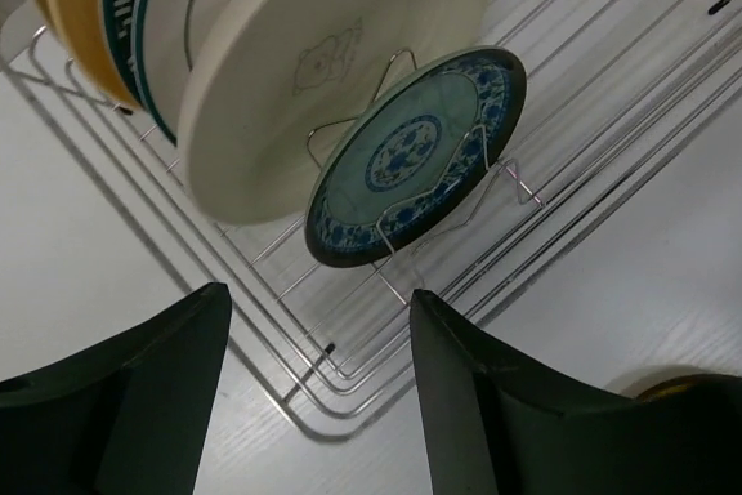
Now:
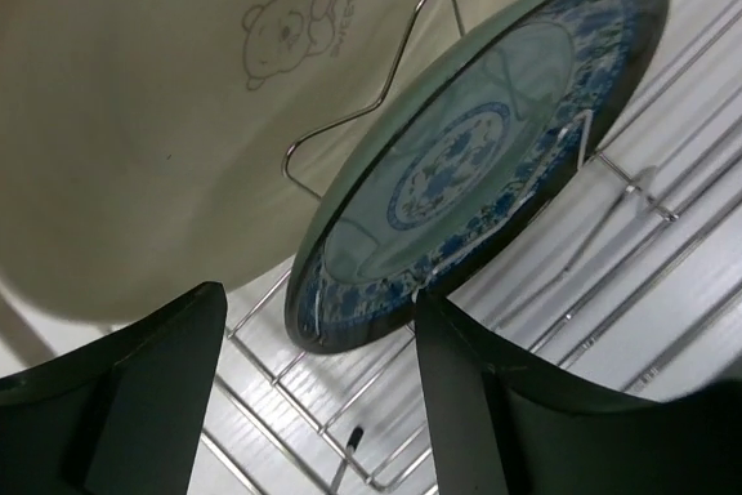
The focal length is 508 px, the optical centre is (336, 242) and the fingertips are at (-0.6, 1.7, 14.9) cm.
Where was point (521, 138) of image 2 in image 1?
[449, 144]
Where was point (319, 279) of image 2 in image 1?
[322, 208]
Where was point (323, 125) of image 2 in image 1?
[331, 121]
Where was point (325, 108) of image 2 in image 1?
[333, 112]
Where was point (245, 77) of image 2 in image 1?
[293, 87]
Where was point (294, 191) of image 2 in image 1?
[310, 162]
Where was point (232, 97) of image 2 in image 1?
[284, 97]
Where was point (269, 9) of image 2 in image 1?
[312, 52]
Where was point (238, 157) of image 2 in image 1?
[280, 134]
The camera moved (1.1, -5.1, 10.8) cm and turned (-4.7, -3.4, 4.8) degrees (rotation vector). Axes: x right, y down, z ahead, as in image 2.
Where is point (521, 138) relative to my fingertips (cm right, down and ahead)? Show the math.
In image 1: (449, 144)
Lens distortion: small
Without the rotation = (449, 144) rotated by (4.7, 3.4, -4.8) degrees = (473, 87)
Parallax in y = 87 − 138 = -51 px
Pixels from centre = 87 − 242 = -155 px
Depth = (focal length × move down − pixels from centre × move ahead) ÷ parallax = (508 × (-5.1) − (-155) × 10.8) ÷ (-51) = (-2590.8 − (-1674)) ÷ (-51) = -916.8 ÷ (-51) = 18.0 cm
Right of the camera = (x − centre x) × depth ÷ focal length = (521 − 336) × 18.0 ÷ 508 = 6.6 cm
Down from the camera = (y − centre y) × depth ÷ focal length = (138 − 242) × 18.0 ÷ 508 = -3.7 cm
Offset = (right, down, depth) − fingertips = (6.6, -3.7, 18.0) − (-0.6, 1.7, 14.9) = (7.2, -5.4, 3.1) cm
Between the fingers? no
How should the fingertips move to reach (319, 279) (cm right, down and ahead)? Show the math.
In image 1: (322, 208)
Lens distortion: small
Without the rotation = (322, 208) rotated by (4.7, 3.4, -4.8) degrees = (348, 166)
Parallax in y = 166 − 279 = -113 px
Pixels from centre = 166 − 242 = -76 px
Depth = (focal length × move down − pixels from centre × move ahead) ÷ parallax = (508 × (-5.1) − (-76) × 10.8) ÷ (-113) = (-2590.8 − (-820.8)) ÷ (-113) = -1770 ÷ (-113) = 15.7 cm
Right of the camera = (x − centre x) × depth ÷ focal length = (319 − 336) × 15.7 ÷ 508 = -0.5 cm
Down from the camera = (y − centre y) × depth ÷ focal length = (279 − 242) × 15.7 ÷ 508 = 1.1 cm
Offset = (right, down, depth) − fingertips = (-0.5, 1.1, 15.7) − (-0.6, 1.7, 14.9) = (0.1, -0.6, 0.8) cm
Between the fingers? maybe
